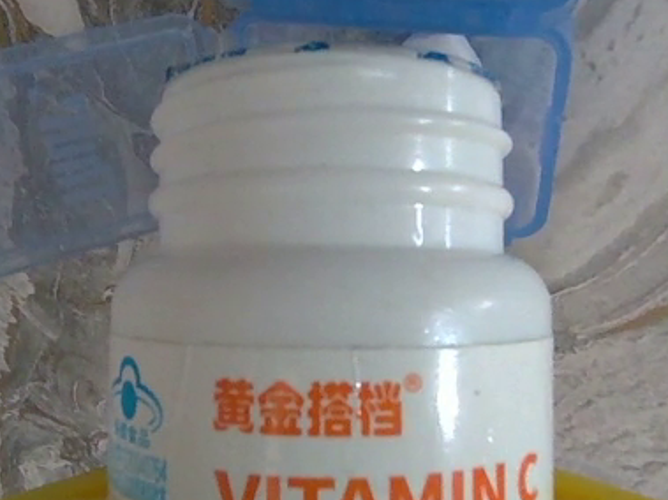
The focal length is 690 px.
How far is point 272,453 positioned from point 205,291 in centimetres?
1.4

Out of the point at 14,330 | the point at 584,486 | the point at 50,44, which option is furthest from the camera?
the point at 14,330

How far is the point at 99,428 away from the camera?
7.64 inches

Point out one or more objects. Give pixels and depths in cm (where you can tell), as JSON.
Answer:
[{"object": "white bottle", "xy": [339, 397], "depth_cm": 5.5}, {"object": "blue pill box", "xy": [522, 141]}]

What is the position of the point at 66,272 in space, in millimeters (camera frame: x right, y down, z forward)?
(-61, 5, 155)

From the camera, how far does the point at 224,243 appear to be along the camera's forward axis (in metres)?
0.061

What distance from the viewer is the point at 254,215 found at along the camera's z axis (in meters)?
0.060

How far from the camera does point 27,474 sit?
0.229 m

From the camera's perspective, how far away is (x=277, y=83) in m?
0.059

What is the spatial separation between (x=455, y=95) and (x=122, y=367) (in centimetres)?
4.0

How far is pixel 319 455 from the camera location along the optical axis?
55 mm

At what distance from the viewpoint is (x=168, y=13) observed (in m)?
0.106

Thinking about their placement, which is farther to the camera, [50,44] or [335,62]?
[50,44]

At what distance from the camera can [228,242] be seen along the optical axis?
61mm

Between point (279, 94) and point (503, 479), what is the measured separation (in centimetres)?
3.9

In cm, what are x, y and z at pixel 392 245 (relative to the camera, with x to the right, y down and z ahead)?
(0.5, 0.0, 6.0)

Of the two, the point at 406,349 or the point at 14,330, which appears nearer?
the point at 406,349

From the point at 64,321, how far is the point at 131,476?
0.116 meters
